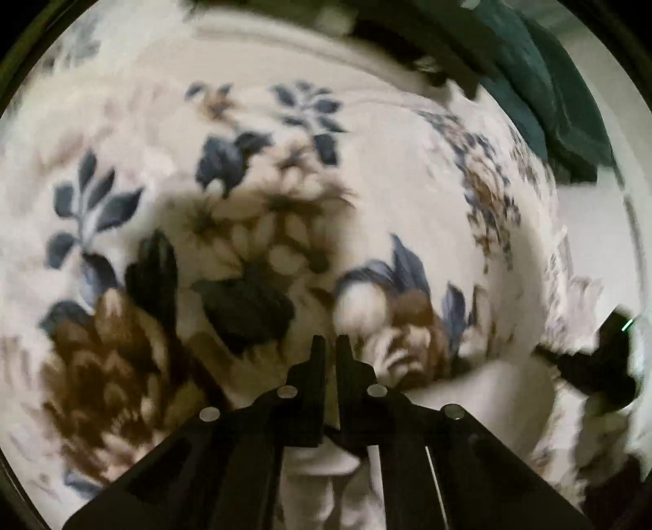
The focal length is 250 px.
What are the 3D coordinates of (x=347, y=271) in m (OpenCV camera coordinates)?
(0.012, -0.004, 0.154)

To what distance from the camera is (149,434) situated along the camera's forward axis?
87mm

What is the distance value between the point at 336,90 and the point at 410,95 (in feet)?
0.358

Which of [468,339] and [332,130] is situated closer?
[332,130]

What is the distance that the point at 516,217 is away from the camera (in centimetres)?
30.5

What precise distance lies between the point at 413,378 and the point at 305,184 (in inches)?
6.17

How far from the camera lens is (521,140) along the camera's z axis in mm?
417

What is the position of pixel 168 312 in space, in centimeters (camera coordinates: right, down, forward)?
(-7.8, 1.7, 10.4)

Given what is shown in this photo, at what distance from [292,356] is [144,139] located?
0.512 feet

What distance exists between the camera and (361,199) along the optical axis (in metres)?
0.167

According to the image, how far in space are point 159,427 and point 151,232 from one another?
0.335 ft

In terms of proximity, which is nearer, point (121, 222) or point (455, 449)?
point (455, 449)

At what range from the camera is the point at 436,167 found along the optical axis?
21.8 cm

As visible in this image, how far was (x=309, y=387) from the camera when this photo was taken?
0.085 m

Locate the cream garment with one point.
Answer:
[468,395]

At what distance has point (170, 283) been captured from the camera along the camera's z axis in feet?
0.348

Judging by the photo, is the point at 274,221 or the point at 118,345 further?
the point at 274,221

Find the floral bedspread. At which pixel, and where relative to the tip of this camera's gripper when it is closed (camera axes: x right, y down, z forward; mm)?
(253, 228), offset (-40, -61, -1)

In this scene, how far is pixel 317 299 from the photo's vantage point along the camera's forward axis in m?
0.142
